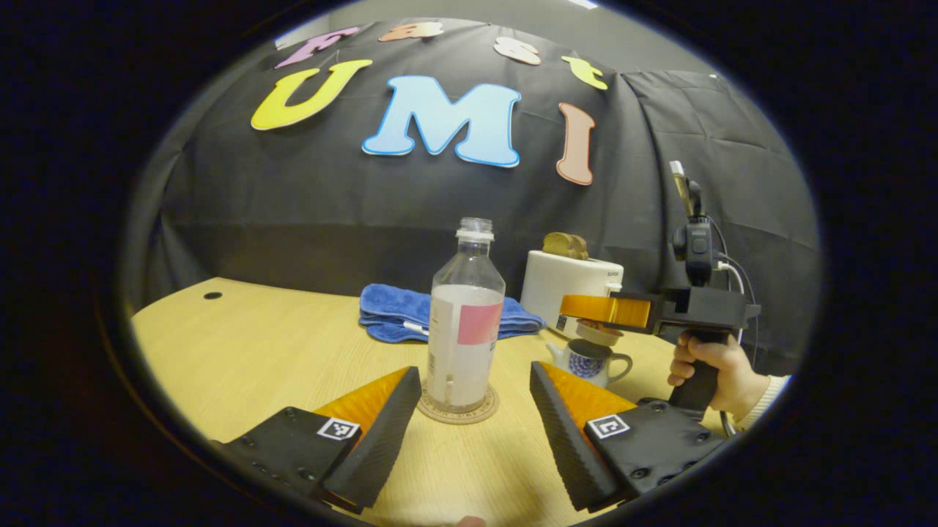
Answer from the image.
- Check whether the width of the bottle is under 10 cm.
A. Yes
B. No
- A. Yes
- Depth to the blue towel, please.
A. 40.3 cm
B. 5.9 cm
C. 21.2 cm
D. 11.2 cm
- A. 40.3 cm
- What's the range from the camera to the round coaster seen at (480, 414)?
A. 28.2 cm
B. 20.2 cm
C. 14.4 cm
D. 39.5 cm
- B. 20.2 cm
